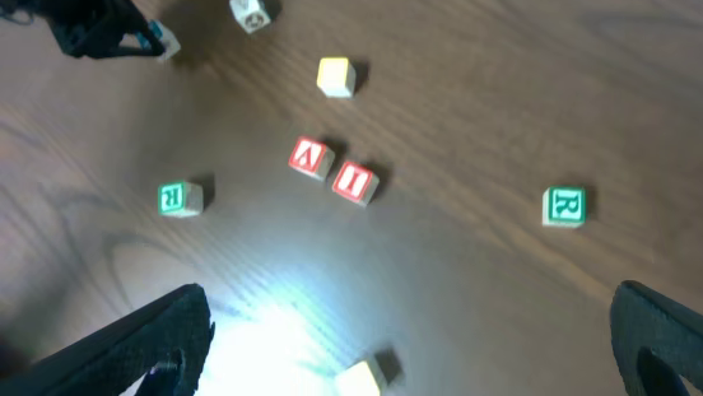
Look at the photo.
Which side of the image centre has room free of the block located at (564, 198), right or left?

left

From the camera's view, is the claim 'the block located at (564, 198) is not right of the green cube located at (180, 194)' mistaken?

yes

